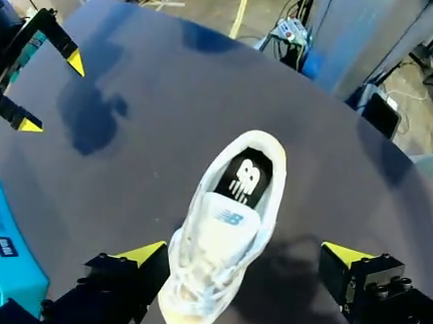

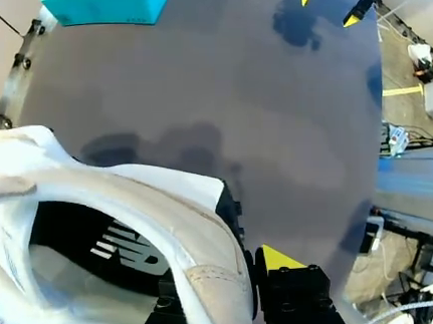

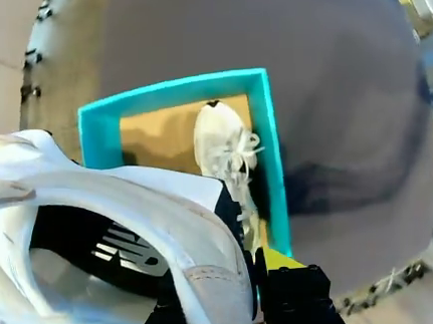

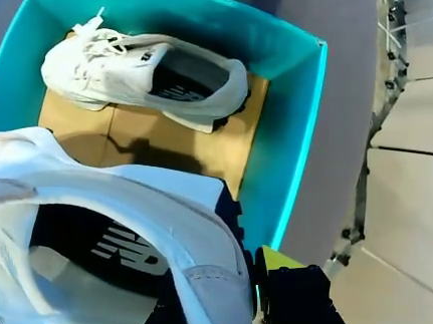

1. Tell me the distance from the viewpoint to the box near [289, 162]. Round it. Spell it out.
nineteen centimetres
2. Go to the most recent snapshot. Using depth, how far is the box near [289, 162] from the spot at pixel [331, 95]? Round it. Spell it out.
twenty-two centimetres
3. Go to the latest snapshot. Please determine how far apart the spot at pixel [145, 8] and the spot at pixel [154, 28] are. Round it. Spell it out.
five centimetres
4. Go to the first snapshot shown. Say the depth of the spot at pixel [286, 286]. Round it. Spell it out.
twenty-seven centimetres
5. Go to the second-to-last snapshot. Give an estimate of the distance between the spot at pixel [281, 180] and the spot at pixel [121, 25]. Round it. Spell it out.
fifty-one centimetres
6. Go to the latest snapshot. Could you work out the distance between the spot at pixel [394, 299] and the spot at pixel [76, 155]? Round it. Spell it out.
one hundred fifty-five centimetres
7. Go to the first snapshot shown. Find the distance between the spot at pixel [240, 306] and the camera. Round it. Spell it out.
twenty-six centimetres
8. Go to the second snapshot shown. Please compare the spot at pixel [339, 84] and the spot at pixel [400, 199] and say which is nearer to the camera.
the spot at pixel [339, 84]
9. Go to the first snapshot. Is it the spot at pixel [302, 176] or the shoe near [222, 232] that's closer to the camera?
the shoe near [222, 232]
